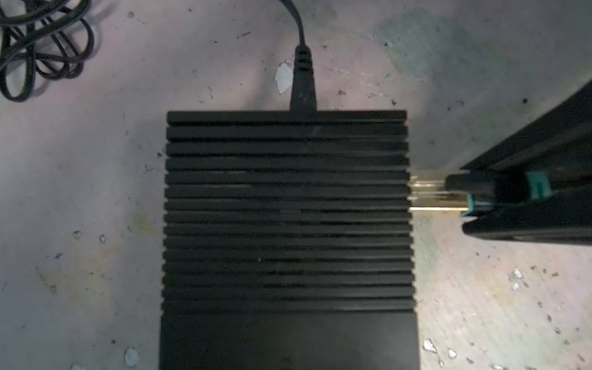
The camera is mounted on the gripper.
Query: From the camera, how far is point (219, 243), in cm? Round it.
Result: Approximately 7 cm.
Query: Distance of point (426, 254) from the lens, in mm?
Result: 127 mm or so.
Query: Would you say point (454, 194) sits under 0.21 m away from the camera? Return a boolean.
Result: True
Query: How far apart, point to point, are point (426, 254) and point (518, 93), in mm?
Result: ~78 mm
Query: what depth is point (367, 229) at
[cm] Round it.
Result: About 8 cm from the camera.
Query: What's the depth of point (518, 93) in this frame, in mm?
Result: Close to 142 mm.
